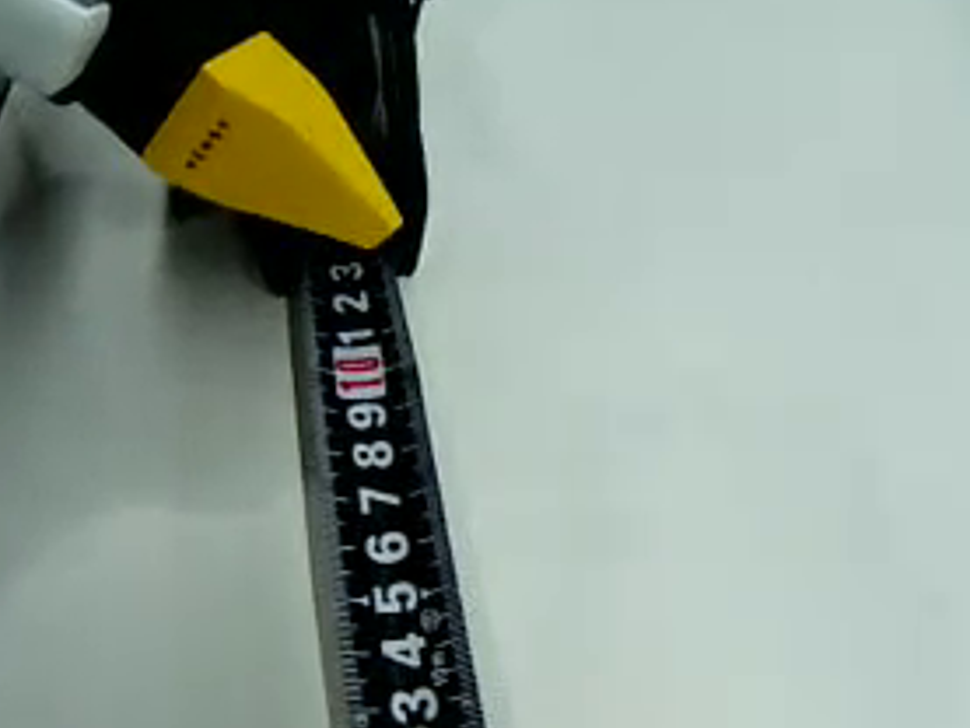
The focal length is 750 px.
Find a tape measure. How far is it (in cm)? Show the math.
Location: (397, 642)
Edges: (315, 586), (452, 560)
Size in the image = sqrt((452 - 315)**2 + (586 - 560)**2) = 139 px
Physical size ~ 2.6 cm
Distance from the camera = focal length * physical size / size in the image = 750 * 2.6 / 139 = 14.0 cm
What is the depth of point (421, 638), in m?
0.129
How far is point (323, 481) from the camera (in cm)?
14.3
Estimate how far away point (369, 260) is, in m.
0.168
